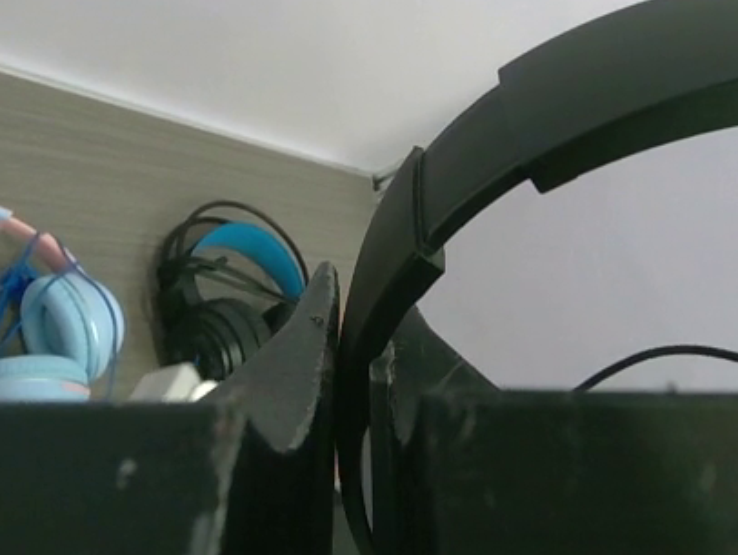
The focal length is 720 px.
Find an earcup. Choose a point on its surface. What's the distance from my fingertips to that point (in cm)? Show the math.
Where the fingertips would meet: pixel (360, 282), depth ≈ 14.9 cm
Earcup: pixel (73, 319), depth ≈ 53.9 cm
Ahead = object depth - fingertip depth = 53.9 - 14.9 = 39.0 cm
Right of the fingertips ≈ -22.6 cm
Down from the fingertips ≈ 7.6 cm
Straight-line distance = √(ahead² + right² + down²) = √(39.0² + (-22.6)² + 7.6²) = 45.7 cm
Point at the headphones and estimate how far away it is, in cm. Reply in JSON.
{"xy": [215, 335], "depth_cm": 63.0}
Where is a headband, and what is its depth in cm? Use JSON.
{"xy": [695, 62], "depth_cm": 7.4}
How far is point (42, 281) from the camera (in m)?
0.550
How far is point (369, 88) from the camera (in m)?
0.884
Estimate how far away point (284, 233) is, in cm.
81.3
